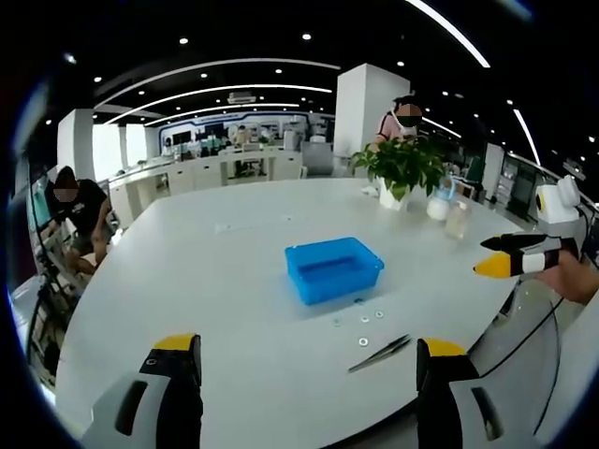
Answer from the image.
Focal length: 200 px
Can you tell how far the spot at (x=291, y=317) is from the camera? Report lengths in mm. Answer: It's roughly 320 millimeters from the lens.
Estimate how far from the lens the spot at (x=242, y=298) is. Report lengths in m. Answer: Looks like 0.348 meters.
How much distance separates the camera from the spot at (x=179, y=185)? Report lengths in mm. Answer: Around 2052 millimeters.
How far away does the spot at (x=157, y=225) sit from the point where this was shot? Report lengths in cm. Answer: 59.5 centimeters or so.
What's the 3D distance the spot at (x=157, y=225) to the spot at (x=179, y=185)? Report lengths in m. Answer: It's about 1.936 meters.
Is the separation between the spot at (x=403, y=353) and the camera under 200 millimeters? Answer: No
